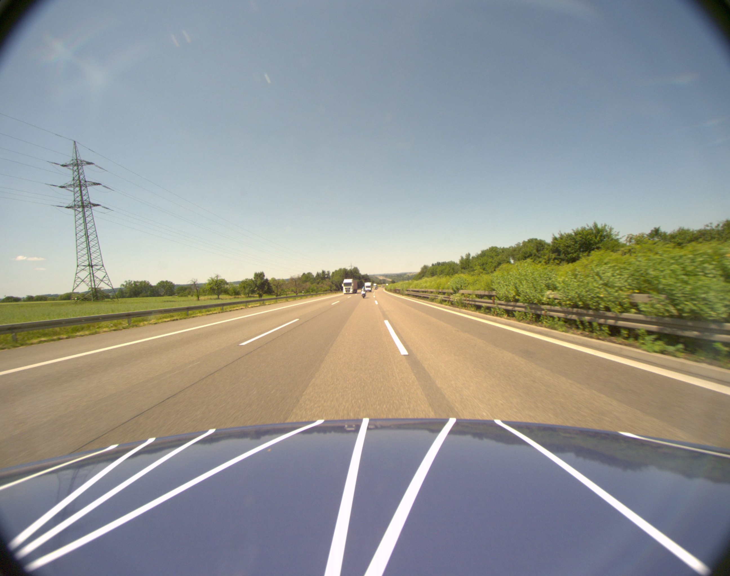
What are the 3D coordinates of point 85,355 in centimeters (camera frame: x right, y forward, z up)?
(-803, 732, -184)

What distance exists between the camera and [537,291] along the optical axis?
329 inches

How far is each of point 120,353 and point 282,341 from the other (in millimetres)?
4424

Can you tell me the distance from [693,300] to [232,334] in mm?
12148

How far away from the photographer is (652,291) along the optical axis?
5.24 meters

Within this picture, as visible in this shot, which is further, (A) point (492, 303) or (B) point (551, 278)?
(A) point (492, 303)

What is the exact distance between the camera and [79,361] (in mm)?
6647

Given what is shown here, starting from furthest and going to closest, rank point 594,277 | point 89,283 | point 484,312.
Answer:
1. point 89,283
2. point 484,312
3. point 594,277

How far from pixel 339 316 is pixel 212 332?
6459 millimetres

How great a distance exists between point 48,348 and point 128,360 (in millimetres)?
5051

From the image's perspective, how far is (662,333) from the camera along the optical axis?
194 inches

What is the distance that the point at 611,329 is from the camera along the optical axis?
19.4ft

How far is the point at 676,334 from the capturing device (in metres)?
4.70

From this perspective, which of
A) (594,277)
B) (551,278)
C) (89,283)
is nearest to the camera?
(594,277)

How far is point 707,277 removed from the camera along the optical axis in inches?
176

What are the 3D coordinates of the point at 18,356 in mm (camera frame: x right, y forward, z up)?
(-10230, 7529, -1933)

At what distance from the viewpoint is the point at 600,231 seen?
36927 millimetres

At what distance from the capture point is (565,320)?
7294 mm

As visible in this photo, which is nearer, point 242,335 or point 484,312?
point 242,335

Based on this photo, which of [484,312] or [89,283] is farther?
[89,283]

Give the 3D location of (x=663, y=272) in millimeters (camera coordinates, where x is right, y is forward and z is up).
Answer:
(5830, 5032, 358)

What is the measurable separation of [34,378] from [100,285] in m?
87.5

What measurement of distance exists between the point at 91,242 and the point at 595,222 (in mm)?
104649
